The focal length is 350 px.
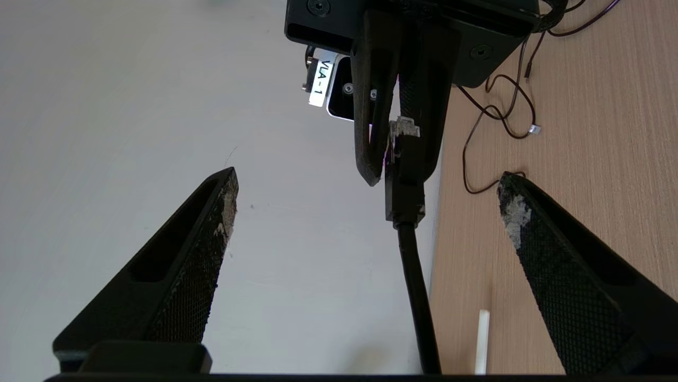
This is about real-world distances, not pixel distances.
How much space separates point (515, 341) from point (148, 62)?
25.62 inches

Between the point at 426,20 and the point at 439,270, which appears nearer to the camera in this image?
the point at 426,20

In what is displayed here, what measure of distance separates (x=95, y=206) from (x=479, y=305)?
0.543 meters

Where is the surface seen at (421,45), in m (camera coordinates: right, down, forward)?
(0.034, -0.061, 0.140)

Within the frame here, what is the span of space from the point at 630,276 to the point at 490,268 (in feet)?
1.430

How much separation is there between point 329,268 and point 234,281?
0.143m

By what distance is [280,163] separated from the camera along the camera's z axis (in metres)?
0.560

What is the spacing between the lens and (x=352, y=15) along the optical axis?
0.504 feet

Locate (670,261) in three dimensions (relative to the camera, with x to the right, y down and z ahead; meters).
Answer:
(0.273, 0.055, 0.280)

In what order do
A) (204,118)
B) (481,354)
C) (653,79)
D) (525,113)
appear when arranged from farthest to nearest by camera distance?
(204,118), (525,113), (481,354), (653,79)

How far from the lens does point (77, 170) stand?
1.563 feet

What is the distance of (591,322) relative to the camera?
6.2 cm

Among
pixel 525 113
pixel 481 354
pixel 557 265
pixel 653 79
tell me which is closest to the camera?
pixel 557 265

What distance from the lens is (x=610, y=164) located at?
34.8cm

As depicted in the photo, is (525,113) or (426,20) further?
(525,113)

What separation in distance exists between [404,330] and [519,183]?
51.4 centimetres

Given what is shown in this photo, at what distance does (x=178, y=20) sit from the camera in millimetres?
576

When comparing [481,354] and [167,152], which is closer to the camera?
[481,354]

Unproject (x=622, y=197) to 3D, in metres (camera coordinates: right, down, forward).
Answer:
(0.274, 0.003, 0.329)

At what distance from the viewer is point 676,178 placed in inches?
11.56

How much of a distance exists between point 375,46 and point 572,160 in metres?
0.360

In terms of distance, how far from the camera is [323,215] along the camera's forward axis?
557mm

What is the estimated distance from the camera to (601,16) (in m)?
0.413
